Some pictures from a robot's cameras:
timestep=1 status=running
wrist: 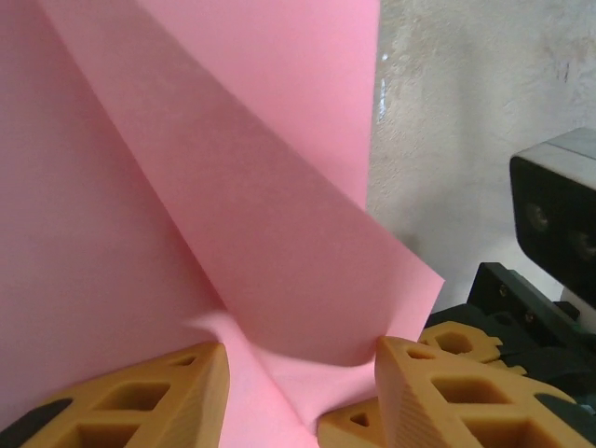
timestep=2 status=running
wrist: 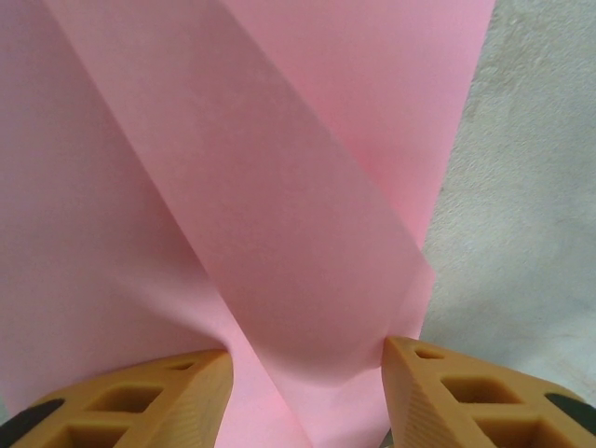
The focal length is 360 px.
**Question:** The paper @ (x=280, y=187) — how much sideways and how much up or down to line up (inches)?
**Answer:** Left: 0.1 in and up: 1.9 in

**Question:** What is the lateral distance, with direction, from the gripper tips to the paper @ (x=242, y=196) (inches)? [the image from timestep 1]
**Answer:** Left: 0.5 in

